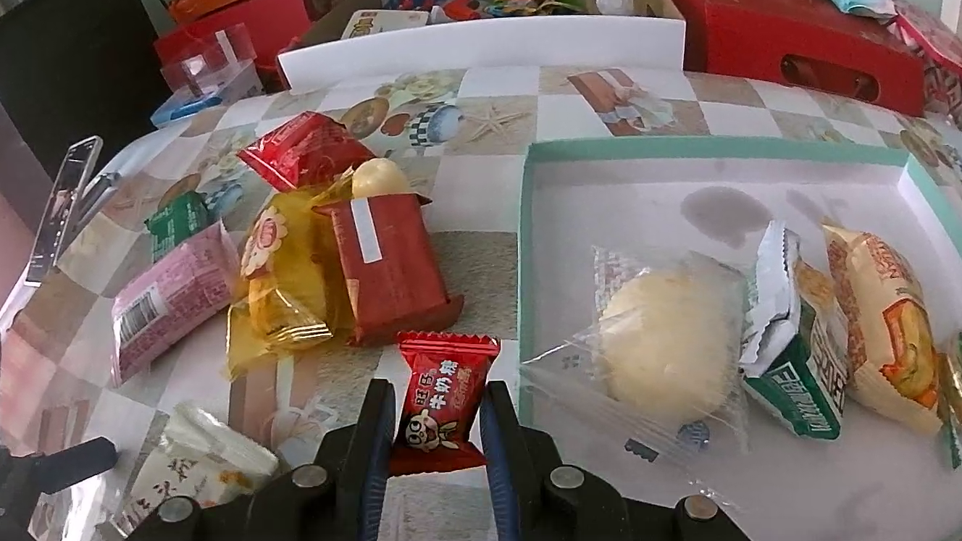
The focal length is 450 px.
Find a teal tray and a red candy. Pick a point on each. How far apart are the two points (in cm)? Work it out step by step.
Teal tray: at (526, 229), depth ≈ 20.2 cm
Red candy: at (441, 403), depth ≈ 11.5 cm
Difference in the image plane ≈ 6.9 cm
Depth difference = 20.2 - 11.5 = 8.7 cm
Distance = sqrt(difference in the image plane^2 + depth difference^2) = sqrt(6.9^2 + 8.7^2) = 11.1 cm
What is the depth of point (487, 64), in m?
0.375
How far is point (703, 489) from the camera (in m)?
0.128
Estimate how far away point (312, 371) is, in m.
0.204
